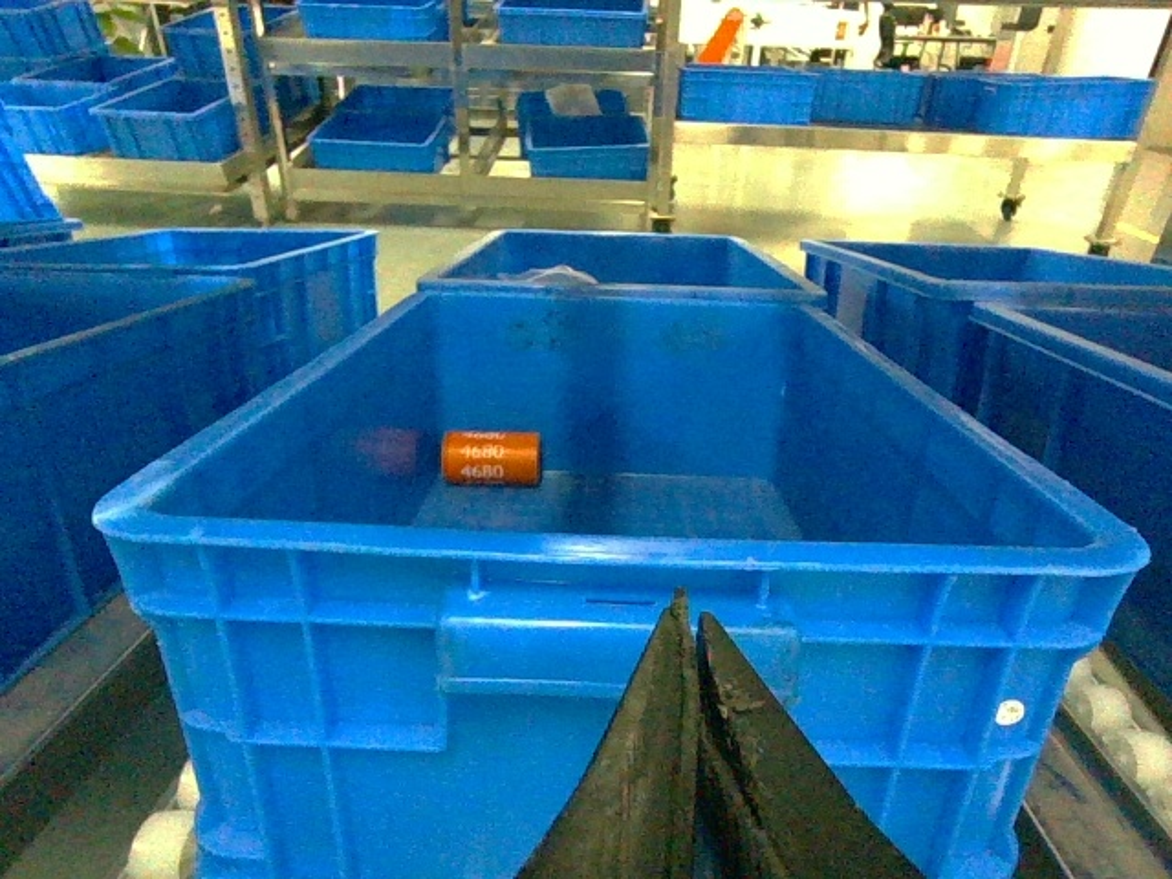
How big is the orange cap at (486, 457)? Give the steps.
True span ≈ 7.9 cm
Endpoints: (441, 457), (538, 459)
Span in pixels = sqrt((538 - 441)^2 + (459 - 457)^2) = 97 px
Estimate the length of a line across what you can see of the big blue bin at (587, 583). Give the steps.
True span ≈ 29.6 cm
Endpoints: (127, 583), (1127, 583)
Span in pixels = 1127 - 127 = 1000 px
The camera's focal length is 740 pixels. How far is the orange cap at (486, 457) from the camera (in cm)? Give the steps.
Distance = focal length * true span / span in pixels = 740 * 7.9 / 97 = 60.3 cm
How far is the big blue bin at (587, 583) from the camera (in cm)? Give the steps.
Distance = focal length * true span / span in pixels = 740 * 29.6 / 1000 = 21.9 cm
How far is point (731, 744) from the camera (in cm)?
7.6
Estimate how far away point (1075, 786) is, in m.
0.317
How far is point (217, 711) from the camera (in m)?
0.240
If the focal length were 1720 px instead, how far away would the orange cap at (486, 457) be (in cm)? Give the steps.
Distance = focal length * true span / span in pixels = 1720 * 7.9 / 97 = 140.1 cm
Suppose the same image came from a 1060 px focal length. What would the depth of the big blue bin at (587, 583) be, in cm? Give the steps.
Distance = focal length * true span / span in pixels = 1060 * 29.6 / 1000 = 31.4 cm
